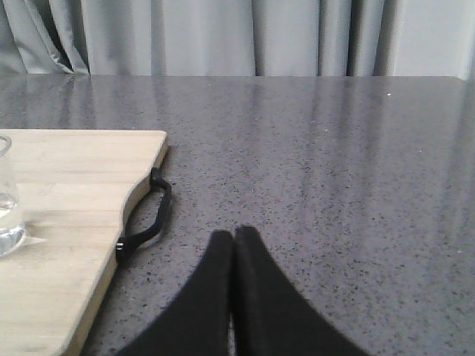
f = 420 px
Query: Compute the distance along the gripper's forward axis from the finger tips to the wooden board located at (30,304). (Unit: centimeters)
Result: 7.2 cm
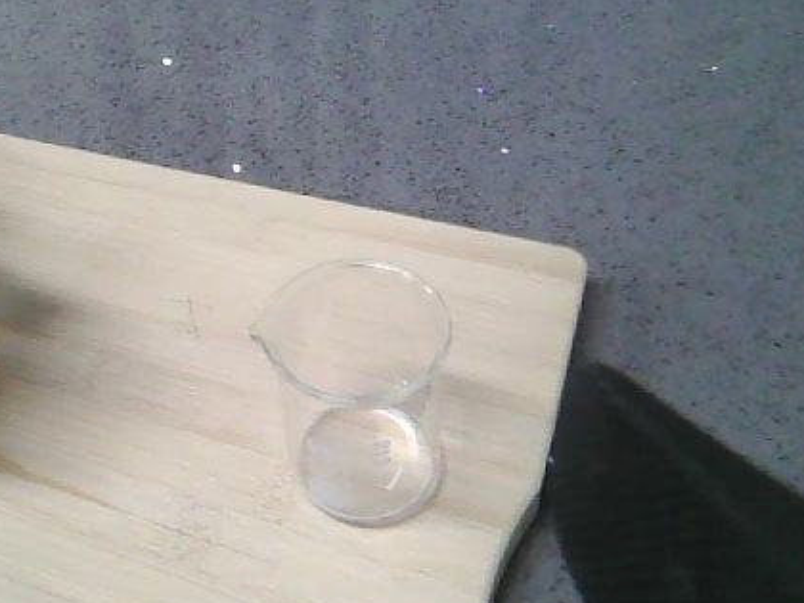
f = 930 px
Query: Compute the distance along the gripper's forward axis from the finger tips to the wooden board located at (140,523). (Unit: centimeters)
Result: 12.7 cm
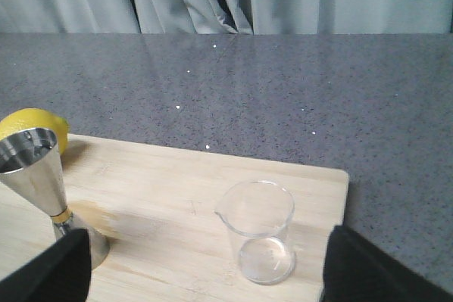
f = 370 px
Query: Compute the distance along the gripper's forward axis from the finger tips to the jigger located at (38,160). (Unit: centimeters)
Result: 12.9 cm
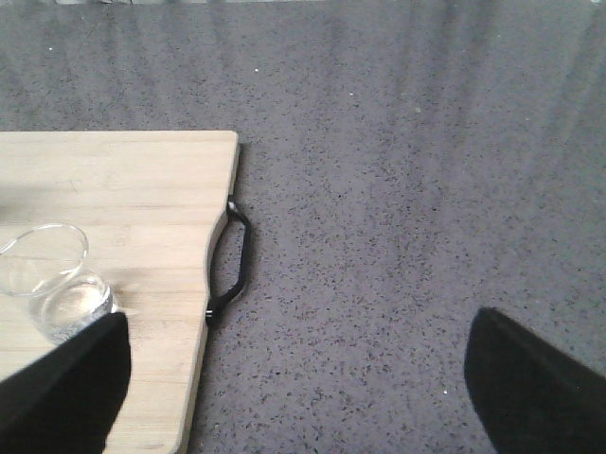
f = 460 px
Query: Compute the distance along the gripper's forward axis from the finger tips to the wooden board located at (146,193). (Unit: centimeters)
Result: 26.3 cm
